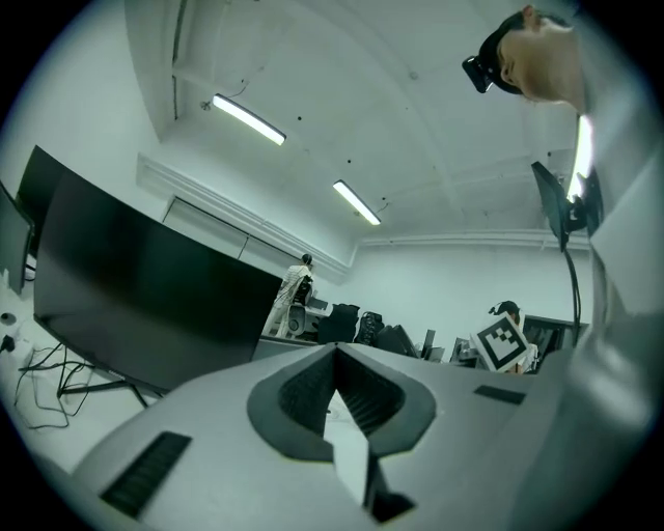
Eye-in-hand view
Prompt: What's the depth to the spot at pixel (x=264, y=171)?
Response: Estimated at 2.95 m.

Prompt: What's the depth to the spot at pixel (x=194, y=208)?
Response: Estimated at 2.47 m.

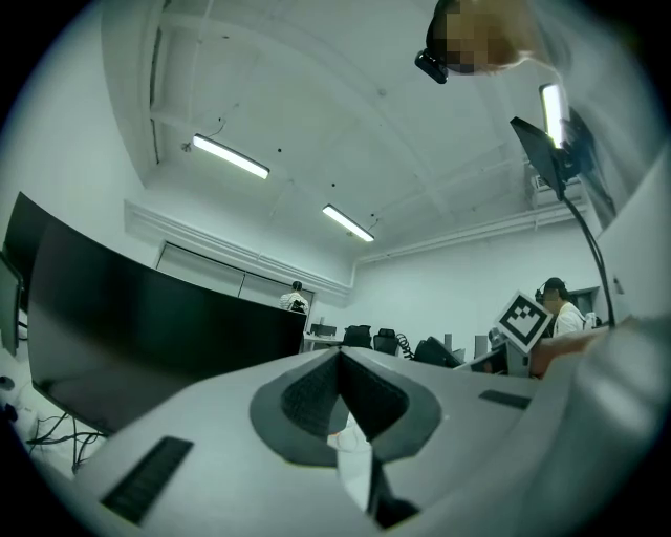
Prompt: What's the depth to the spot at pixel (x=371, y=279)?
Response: Estimated at 3.97 m.

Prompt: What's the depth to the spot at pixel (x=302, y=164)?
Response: Estimated at 2.33 m.

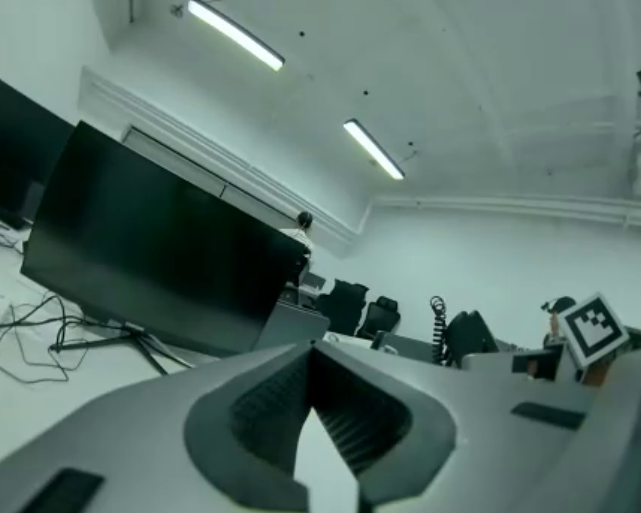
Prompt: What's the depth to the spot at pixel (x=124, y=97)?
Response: Estimated at 1.93 m.

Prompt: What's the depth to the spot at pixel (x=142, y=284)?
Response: Estimated at 0.41 m.

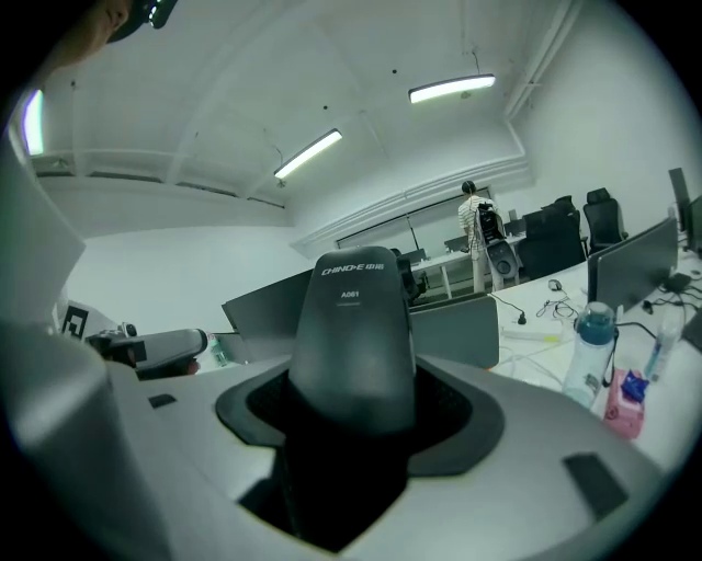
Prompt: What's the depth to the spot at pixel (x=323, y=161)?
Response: Estimated at 2.99 m.

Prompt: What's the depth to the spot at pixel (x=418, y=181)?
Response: Estimated at 2.84 m.

